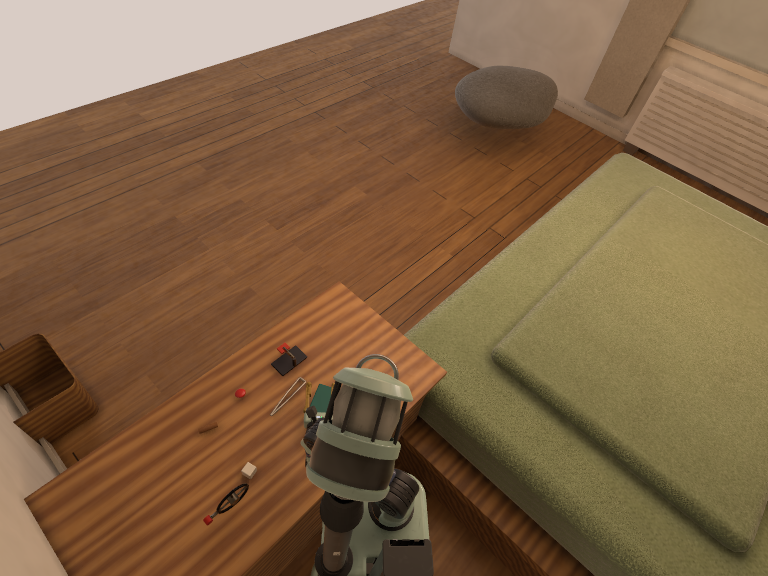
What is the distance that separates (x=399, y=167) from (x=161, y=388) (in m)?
2.444

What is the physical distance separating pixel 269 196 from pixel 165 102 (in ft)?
5.043

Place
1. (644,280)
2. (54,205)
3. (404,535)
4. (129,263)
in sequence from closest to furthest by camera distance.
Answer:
(404,535) < (644,280) < (129,263) < (54,205)

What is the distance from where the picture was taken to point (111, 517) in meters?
1.387

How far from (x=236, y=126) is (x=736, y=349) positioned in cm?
377.0

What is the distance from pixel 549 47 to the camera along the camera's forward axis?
4547mm

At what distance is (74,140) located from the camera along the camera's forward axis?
11.949ft

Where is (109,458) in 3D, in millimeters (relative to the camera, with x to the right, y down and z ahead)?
(-865, 537, 1489)

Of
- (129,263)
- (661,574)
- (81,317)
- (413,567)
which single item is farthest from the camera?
(129,263)

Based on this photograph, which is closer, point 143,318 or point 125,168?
point 143,318

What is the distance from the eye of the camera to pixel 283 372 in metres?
1.734

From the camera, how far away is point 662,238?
2580 millimetres

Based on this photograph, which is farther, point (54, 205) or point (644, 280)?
point (54, 205)

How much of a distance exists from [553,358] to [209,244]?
2258 mm

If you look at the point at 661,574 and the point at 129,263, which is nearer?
the point at 661,574

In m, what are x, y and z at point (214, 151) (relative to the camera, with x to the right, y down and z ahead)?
(-1.344, -1.082, 3.747)

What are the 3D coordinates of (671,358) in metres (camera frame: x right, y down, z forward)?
(1.258, 0.308, 2.067)

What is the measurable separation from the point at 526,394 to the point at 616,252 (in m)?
1.015

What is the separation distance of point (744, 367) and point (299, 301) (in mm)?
2279

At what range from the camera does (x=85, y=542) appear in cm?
134.0

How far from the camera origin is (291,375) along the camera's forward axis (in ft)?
5.712

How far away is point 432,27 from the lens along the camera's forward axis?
573.1 centimetres

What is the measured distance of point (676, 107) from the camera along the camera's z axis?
3928 mm
